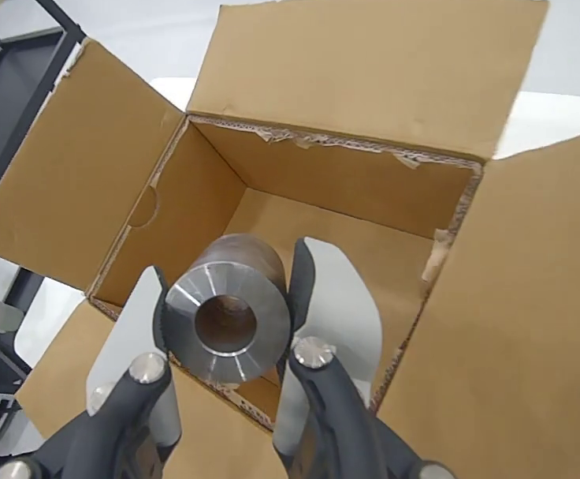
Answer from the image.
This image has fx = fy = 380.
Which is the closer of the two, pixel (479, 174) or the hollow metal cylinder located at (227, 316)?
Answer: The hollow metal cylinder located at (227, 316)
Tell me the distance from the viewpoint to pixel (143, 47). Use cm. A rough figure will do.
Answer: 203 centimetres
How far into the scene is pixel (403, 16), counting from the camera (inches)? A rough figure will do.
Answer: 13 inches
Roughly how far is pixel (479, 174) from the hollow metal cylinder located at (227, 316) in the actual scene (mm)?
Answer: 239 millimetres
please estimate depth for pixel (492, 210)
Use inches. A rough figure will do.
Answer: 10 inches
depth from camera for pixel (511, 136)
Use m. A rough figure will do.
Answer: 0.44 metres
